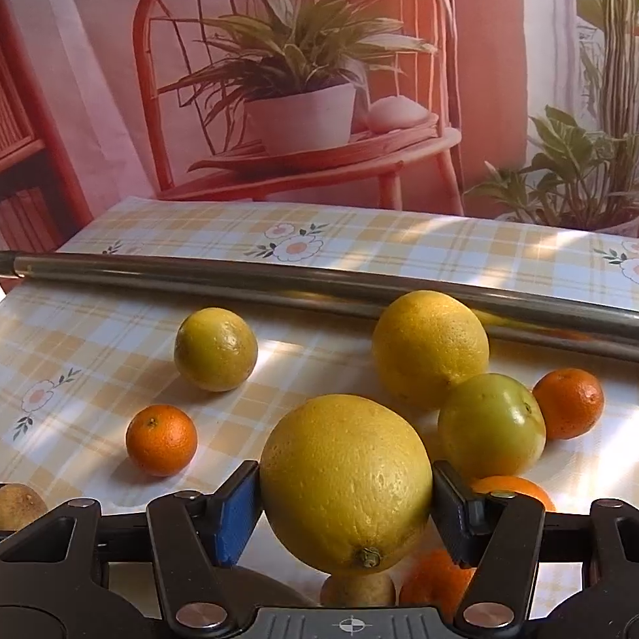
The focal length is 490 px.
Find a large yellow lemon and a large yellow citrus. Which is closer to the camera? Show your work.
Large yellow lemon: pixel (213, 351), depth ≈ 25.4 cm
Large yellow citrus: pixel (344, 472), depth ≈ 10.8 cm
Depths: 10.8 < 25.4
Answer: large yellow citrus
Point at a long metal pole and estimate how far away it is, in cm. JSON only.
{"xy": [530, 318], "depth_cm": 24.8}
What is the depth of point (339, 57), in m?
0.526
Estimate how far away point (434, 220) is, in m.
0.391
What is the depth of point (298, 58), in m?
0.519
